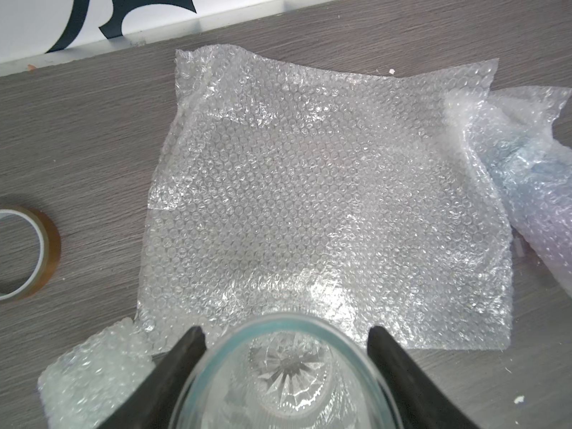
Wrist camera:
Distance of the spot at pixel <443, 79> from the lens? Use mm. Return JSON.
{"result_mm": 311}
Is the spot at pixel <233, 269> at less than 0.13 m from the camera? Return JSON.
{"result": false}
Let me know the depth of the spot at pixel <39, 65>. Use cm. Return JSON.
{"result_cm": 28.4}
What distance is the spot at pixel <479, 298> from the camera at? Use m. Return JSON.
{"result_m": 0.282}
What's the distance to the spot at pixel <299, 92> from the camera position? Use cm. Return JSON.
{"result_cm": 29.3}
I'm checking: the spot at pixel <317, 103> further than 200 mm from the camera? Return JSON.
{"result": true}
